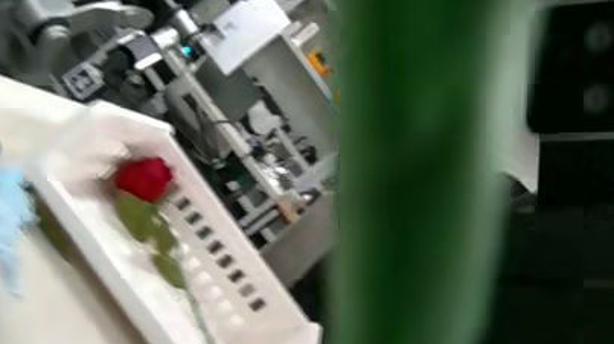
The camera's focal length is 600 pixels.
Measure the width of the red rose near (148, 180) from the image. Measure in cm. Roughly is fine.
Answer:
Around 7 centimetres across.
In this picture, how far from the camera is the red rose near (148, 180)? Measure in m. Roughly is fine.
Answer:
0.75 metres, roughly.
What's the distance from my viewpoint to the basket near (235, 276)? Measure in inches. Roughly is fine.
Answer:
33 inches.
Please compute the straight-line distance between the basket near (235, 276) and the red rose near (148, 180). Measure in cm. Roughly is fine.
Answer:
It comes to 18 centimetres.
